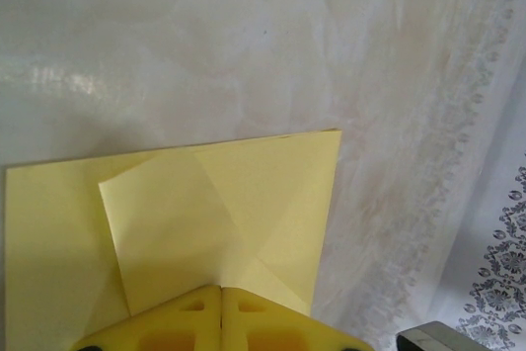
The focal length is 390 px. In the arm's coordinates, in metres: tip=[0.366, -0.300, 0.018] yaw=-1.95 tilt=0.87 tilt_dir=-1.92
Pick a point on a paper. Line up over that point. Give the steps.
Paper: pixel (270, 182)
Going straight down, the gripper lands at: (212, 302)
Error right in the picture: about 0.020 m
Error up in the picture: about 0.025 m
Picture right, in the arm's axes = (cos(yaw), sin(yaw)) = (cos(-1.95), sin(-1.95)) = (-0.370, -0.929)
Picture up, in the arm's axes = (-sin(yaw), cos(yaw)) = (0.929, -0.370)
Move = error right * picture right + error up * picture up = 0.020 * (-0.370, -0.929) + 0.025 * (0.929, -0.370) = (0.016, -0.028) m
Target = tip + move = (0.366, -0.300) + (0.016, -0.028) = (0.382, -0.328) m
Distance to move = sqrt(0.016^2 + (-0.028)^2) = 0.032 m
Lined up before the move (within 0.02 m)? 0.032 >= 0.02, so no
